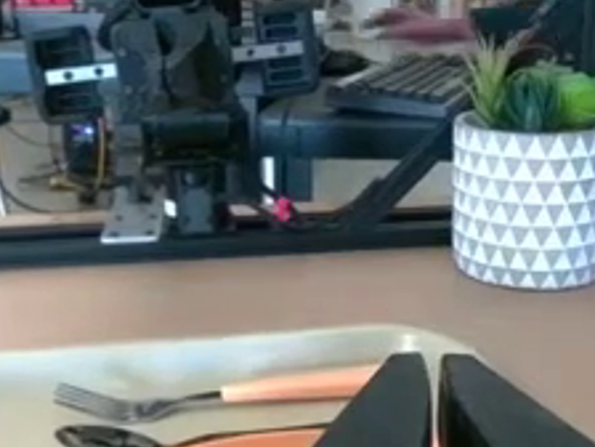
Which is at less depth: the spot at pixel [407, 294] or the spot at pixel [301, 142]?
The spot at pixel [407, 294]
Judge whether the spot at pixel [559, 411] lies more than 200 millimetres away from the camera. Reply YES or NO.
YES
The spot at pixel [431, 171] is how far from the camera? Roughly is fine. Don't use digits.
Eight hundred one millimetres
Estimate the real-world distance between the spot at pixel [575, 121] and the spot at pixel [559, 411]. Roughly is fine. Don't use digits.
Two hundred sixty millimetres
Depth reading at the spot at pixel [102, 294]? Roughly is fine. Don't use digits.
Six hundred fifty-eight millimetres
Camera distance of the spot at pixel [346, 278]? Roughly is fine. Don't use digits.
Six hundred seventy-nine millimetres
